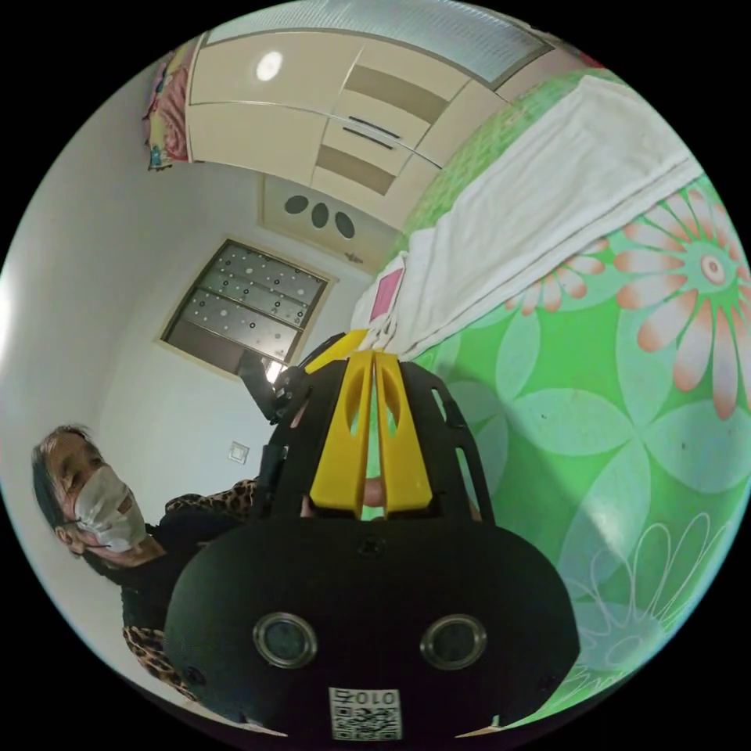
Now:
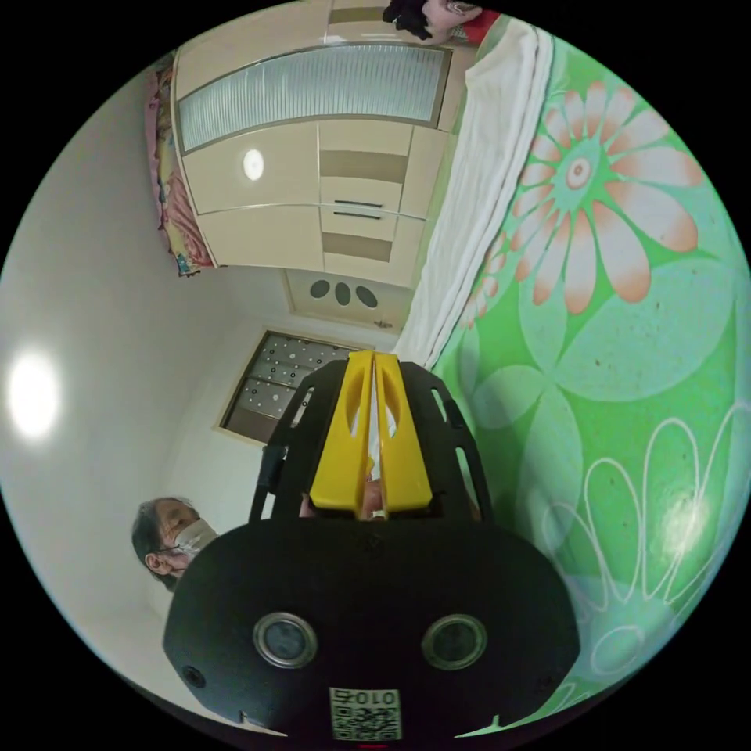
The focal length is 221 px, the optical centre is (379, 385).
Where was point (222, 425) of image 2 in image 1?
[163, 338]
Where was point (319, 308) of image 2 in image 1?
[290, 225]
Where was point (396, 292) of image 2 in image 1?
[379, 229]
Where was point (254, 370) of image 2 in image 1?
[205, 280]
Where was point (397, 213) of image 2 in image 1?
[413, 151]
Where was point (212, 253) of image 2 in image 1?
[190, 147]
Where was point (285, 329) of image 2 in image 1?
[247, 241]
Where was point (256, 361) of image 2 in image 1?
[209, 270]
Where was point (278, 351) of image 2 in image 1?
[235, 263]
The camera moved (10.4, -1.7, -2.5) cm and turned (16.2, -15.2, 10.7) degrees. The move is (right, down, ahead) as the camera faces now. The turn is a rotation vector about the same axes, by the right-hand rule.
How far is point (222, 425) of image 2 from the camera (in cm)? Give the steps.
In image 1: (163, 338)
Lens distortion: too large to triangulate
Depth ≈ 245.1 cm
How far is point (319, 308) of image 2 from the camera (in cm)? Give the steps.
In image 1: (290, 225)
Lens distortion: too large to triangulate
Depth ≈ 289.1 cm
